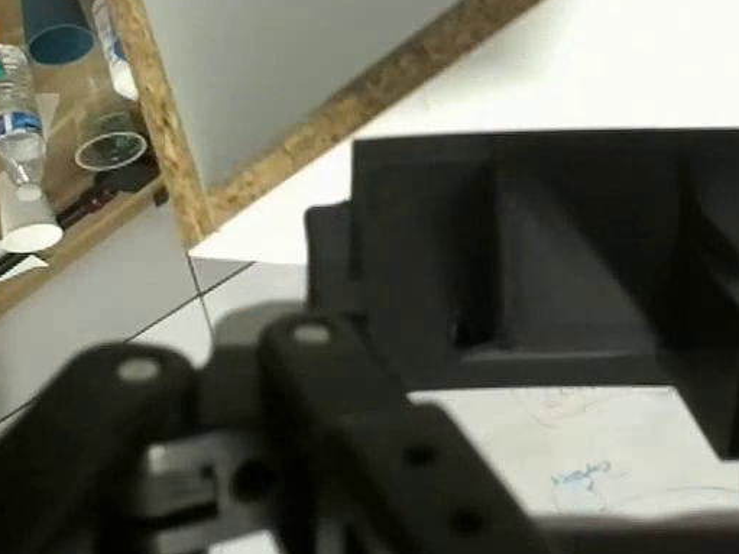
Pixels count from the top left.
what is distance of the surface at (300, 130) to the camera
It's 0.264 metres away.
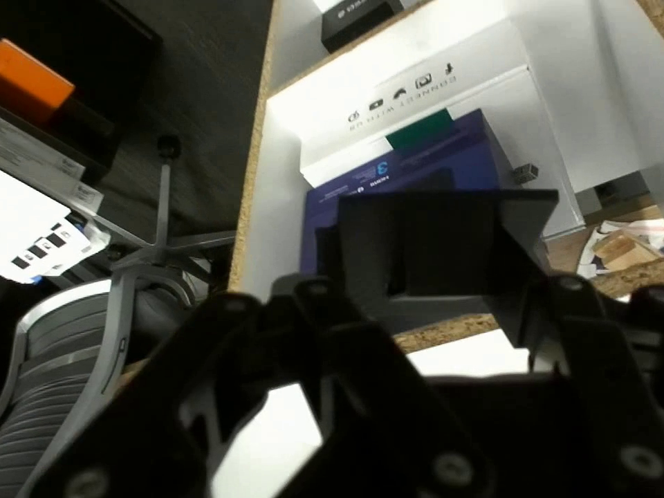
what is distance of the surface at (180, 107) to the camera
It's 1.432 metres away.
